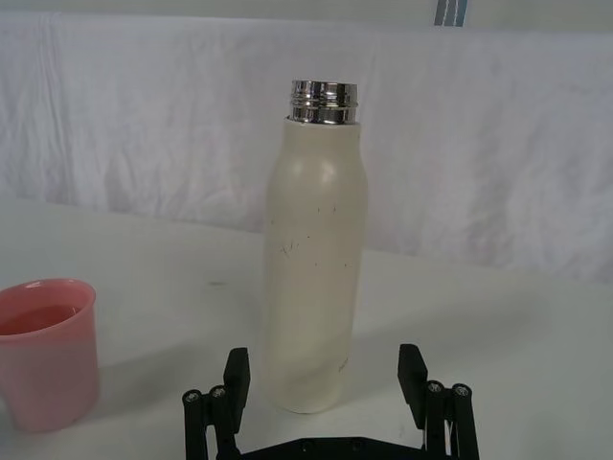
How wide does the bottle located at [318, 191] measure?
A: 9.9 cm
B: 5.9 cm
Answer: B
